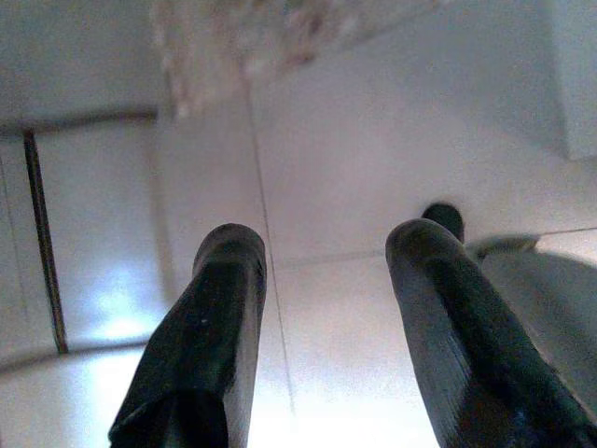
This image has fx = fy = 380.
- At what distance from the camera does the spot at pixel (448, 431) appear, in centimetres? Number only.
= 6.8
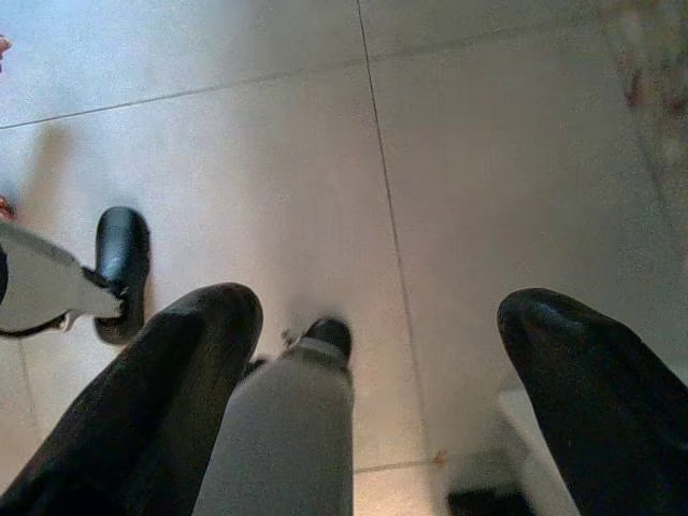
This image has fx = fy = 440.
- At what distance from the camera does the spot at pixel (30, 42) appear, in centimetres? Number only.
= 61.2
